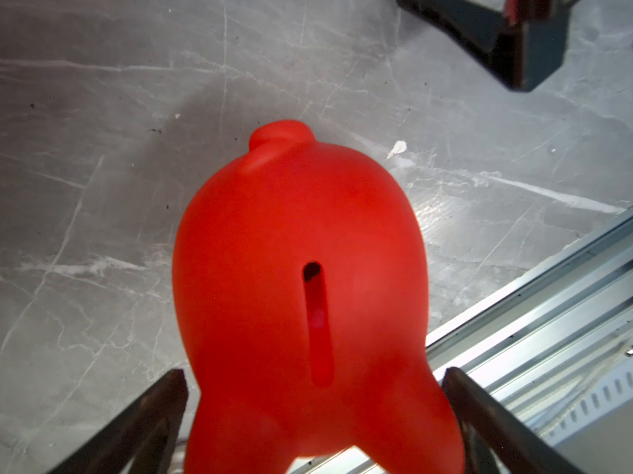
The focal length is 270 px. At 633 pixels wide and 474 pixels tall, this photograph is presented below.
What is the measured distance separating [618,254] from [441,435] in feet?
0.772

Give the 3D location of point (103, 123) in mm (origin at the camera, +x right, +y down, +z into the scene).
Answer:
(-115, -58, 142)

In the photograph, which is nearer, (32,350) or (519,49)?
(519,49)

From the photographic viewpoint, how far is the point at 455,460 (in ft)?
0.237

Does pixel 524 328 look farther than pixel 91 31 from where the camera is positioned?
Yes

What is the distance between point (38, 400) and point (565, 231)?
0.378 meters

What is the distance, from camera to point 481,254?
18.6cm

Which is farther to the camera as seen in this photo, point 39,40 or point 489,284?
point 489,284

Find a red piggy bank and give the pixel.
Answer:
(297, 287)

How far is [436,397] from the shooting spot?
0.080 m

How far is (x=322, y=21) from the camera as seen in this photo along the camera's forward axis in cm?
14.2

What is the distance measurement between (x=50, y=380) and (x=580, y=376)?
397mm

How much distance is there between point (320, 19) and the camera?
0.142m

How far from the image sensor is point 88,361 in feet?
0.570

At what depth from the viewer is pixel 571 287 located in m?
0.203

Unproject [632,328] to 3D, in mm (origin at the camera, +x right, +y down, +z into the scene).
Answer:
(255, 70, 216)

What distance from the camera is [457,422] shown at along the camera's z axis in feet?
0.288

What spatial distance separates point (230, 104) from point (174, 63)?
0.109ft
